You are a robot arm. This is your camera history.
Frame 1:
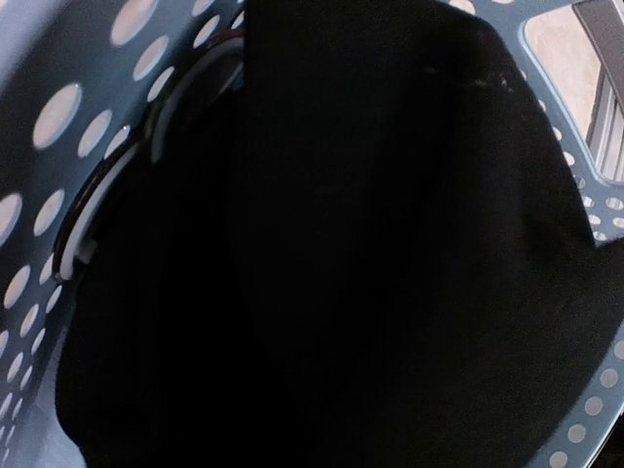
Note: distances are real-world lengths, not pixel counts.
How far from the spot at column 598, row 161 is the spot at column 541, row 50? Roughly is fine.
10 cm
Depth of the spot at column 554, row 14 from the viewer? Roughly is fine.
15 cm
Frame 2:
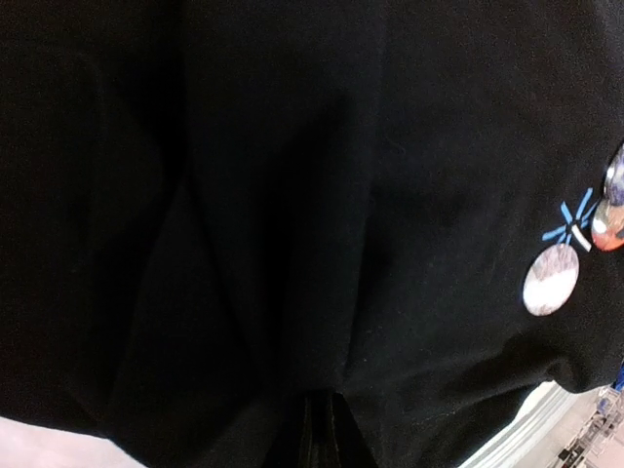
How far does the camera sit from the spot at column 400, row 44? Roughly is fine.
9 cm
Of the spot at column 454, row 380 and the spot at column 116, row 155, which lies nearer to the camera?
The spot at column 116, row 155
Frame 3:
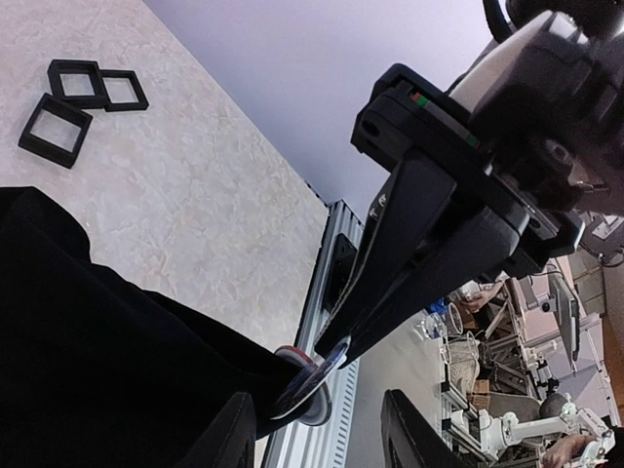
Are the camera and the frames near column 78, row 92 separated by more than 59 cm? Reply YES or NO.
NO
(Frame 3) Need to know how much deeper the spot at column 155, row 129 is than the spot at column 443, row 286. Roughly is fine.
32 cm
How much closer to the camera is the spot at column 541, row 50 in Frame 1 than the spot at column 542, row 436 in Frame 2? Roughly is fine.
19 cm
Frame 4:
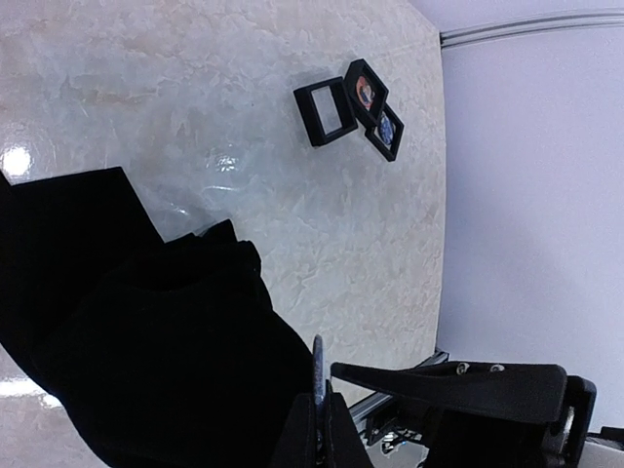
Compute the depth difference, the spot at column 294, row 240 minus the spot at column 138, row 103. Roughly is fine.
13 cm
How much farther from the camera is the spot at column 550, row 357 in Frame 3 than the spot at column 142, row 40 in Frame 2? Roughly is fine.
271 cm
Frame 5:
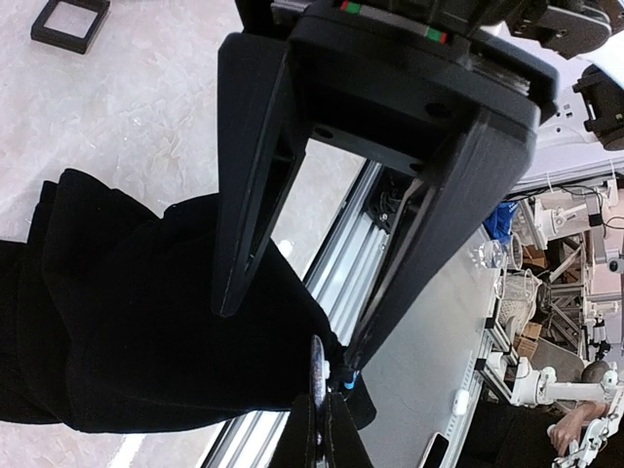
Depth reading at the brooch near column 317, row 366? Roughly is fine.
10 cm
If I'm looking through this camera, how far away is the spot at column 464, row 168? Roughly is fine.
7 cm
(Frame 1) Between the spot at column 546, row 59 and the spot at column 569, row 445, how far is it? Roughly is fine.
21 cm
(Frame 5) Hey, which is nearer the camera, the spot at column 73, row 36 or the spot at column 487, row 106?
The spot at column 487, row 106
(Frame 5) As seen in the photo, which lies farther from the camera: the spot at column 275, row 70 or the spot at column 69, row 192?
The spot at column 69, row 192
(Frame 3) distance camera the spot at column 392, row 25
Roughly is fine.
53 cm
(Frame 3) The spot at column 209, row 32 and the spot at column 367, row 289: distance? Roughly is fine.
66 cm
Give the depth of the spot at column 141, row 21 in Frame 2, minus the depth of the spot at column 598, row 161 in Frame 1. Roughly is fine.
-12 cm
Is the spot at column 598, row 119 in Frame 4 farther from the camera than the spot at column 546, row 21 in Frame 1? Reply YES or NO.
YES
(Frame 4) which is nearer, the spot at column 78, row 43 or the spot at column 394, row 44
The spot at column 78, row 43
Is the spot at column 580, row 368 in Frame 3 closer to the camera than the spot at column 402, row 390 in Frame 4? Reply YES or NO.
NO
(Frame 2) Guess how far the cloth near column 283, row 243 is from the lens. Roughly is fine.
9 cm
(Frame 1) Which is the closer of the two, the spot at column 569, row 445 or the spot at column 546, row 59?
The spot at column 569, row 445
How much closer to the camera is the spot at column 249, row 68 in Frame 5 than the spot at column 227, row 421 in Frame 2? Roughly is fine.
3 cm
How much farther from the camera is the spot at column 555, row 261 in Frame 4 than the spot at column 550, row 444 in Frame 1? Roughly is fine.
44 cm
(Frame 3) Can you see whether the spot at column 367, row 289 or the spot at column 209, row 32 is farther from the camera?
The spot at column 209, row 32
